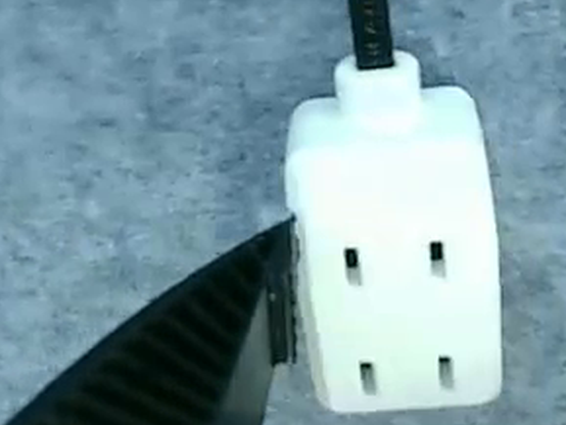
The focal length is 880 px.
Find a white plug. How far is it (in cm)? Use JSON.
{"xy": [386, 169], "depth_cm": 11.8}
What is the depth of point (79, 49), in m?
0.127
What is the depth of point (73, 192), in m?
0.141
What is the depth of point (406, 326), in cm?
12.8
